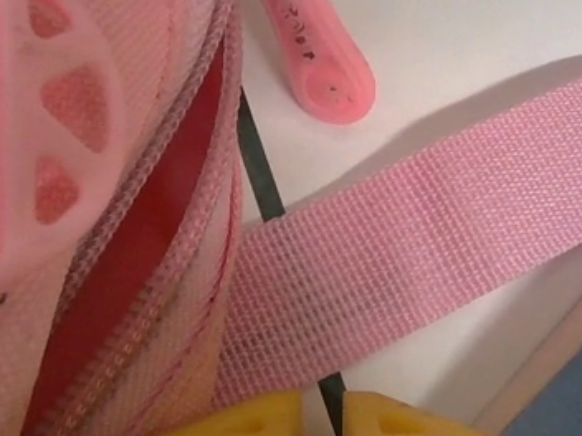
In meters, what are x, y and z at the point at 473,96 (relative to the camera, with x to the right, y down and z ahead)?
(0.033, -0.022, 0.116)

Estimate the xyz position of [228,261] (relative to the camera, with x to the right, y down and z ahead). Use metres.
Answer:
(-0.009, 0.006, 0.098)

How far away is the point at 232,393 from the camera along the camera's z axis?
9.7cm

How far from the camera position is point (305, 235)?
0.341 ft

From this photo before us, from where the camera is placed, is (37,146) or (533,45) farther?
(533,45)

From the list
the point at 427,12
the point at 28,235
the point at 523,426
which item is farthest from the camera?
the point at 427,12

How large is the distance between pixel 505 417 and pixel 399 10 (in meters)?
0.072

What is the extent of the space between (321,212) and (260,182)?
0.036ft

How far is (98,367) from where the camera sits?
9.3 centimetres

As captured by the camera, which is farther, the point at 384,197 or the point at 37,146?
the point at 384,197

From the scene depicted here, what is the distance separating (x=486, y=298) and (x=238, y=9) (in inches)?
2.52

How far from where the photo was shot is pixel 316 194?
0.107 m

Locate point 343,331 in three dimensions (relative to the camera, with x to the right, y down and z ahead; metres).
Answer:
(0.008, 0.017, 0.102)

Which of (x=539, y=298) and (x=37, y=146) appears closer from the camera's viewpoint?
(x=37, y=146)

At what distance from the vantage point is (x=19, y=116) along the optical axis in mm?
69

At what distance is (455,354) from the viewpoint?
0.346 ft

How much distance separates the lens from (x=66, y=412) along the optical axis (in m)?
0.090

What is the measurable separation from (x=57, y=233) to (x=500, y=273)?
71mm

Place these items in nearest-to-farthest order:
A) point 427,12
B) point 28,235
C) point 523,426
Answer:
point 28,235, point 523,426, point 427,12

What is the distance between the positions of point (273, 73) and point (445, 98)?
31 mm

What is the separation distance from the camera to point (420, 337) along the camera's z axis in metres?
0.105

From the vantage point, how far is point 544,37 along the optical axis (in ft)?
0.401
